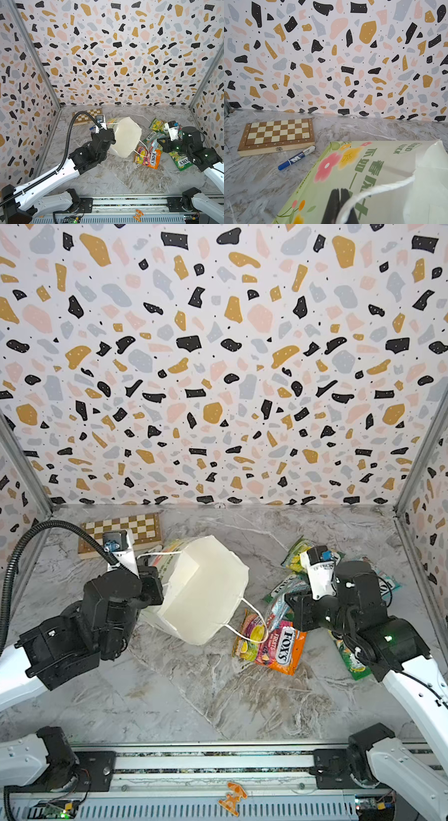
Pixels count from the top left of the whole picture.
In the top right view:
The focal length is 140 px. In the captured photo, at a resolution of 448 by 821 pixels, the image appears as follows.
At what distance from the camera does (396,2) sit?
0.426 meters

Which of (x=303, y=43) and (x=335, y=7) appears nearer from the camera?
(x=335, y=7)

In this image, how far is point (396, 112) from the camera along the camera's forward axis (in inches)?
26.23

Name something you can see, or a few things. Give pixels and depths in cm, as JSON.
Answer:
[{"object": "wooden chessboard", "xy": [277, 133], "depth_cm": 49.5}, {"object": "blue marker", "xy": [296, 157], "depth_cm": 44.2}]

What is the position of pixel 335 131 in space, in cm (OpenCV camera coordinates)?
(-0.2, 7.7, 56.5)

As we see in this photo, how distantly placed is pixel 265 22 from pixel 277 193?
483mm

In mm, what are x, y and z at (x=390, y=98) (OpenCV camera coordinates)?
(250, -56, 623)

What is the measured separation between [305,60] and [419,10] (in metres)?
0.404

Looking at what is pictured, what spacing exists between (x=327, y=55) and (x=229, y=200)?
501mm

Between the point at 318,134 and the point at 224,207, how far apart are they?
12.72 inches

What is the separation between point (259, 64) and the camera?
20.94 inches

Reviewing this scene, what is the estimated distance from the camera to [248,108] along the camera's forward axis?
64.9cm

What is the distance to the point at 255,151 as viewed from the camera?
447 mm

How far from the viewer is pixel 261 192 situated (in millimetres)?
377

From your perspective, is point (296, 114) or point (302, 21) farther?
point (296, 114)

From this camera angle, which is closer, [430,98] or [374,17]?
[374,17]

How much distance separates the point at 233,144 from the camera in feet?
1.583

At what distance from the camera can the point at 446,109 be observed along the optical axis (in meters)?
0.655
